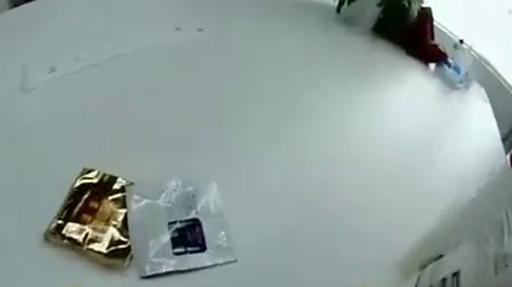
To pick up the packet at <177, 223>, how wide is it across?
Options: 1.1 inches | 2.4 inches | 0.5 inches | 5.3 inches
2.4 inches
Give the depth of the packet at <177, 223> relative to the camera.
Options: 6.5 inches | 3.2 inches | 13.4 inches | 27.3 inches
6.5 inches
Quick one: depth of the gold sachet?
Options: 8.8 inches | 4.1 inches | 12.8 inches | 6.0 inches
6.0 inches
